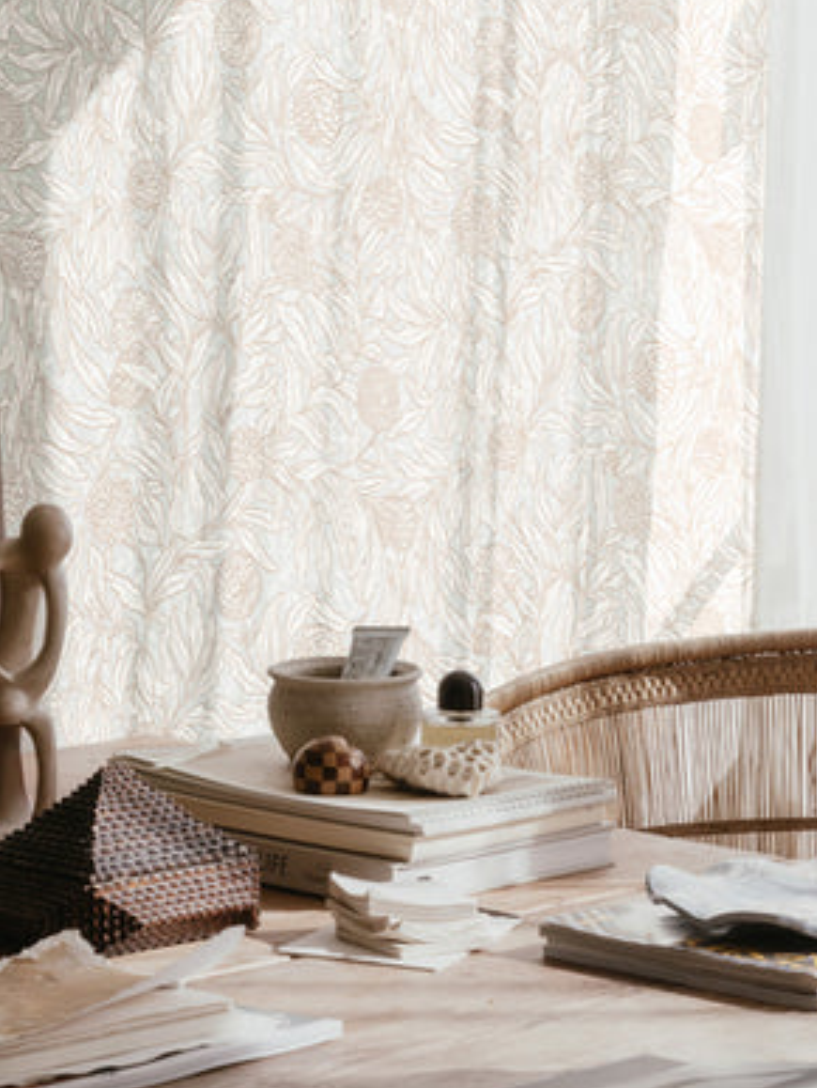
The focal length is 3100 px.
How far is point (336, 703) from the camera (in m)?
2.346
